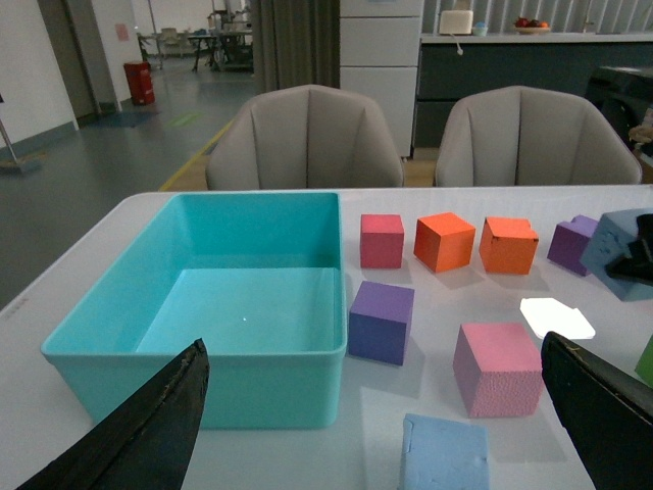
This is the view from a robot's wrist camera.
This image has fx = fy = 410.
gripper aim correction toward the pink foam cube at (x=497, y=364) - 0.136m to the right; 0.185m down
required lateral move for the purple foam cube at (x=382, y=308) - right
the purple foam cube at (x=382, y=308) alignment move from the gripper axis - 0.047m to the right; 0.184m down
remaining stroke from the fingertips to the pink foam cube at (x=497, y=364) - 0.170m
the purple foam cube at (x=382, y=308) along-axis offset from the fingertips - 0.247m
